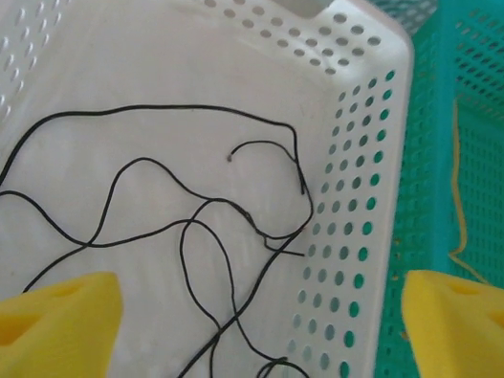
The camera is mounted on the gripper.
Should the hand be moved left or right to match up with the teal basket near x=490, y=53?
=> Right.
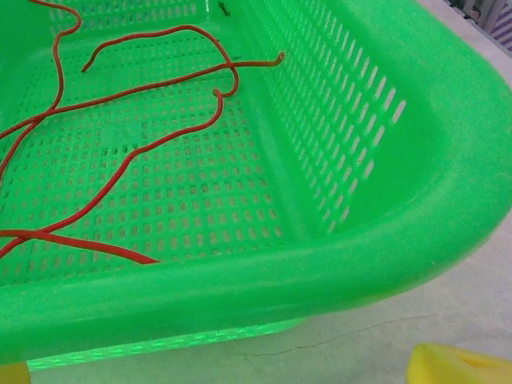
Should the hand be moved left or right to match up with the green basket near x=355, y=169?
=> Right.
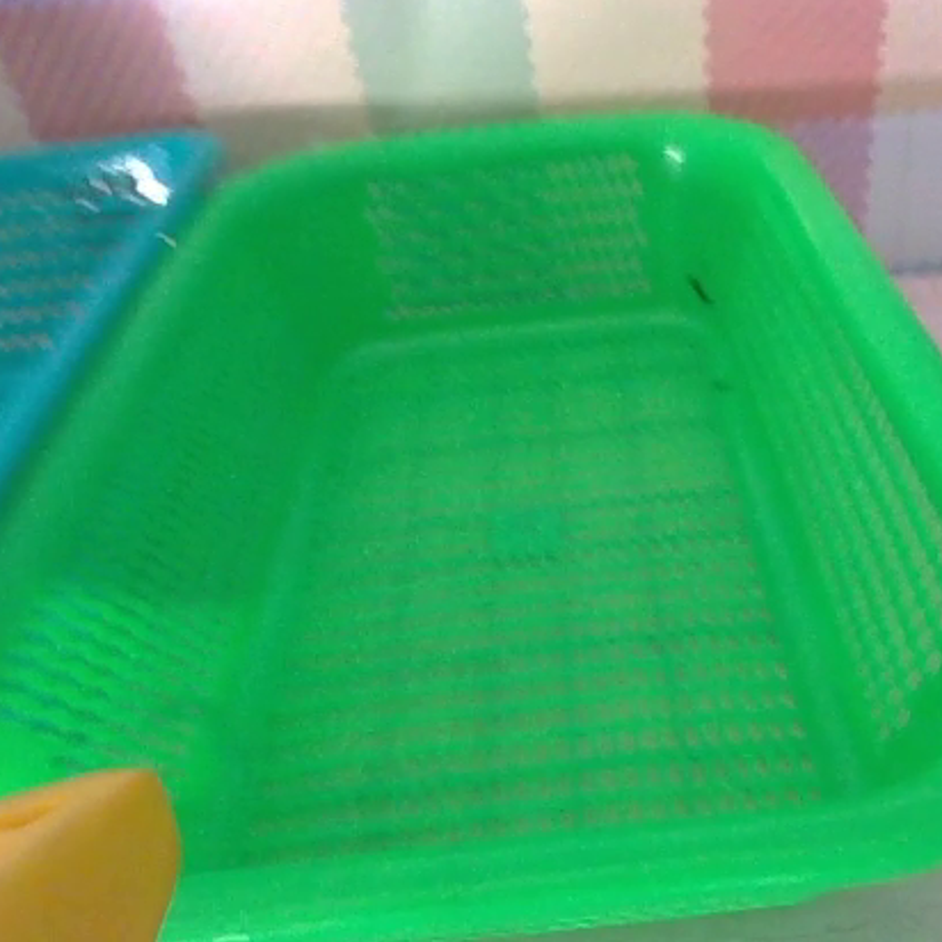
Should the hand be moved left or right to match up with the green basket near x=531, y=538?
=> Left.
